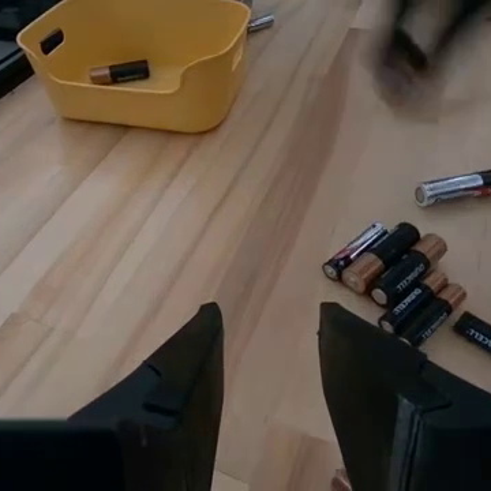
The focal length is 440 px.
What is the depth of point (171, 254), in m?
0.242
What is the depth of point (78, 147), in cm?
31.5
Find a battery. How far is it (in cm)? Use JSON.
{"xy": [117, 71], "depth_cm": 36.3}
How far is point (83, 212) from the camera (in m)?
0.269
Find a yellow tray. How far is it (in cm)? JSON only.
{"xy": [194, 96], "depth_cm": 28.8}
